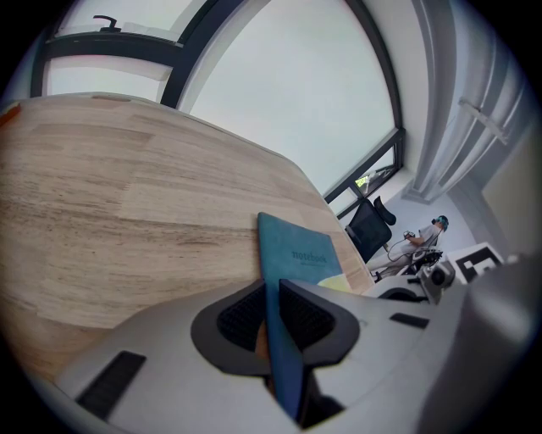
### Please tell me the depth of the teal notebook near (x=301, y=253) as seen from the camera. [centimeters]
15.5 centimetres.

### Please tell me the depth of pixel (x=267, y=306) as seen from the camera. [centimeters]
10.4 centimetres.

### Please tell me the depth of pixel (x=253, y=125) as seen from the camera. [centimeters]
65.8 centimetres.

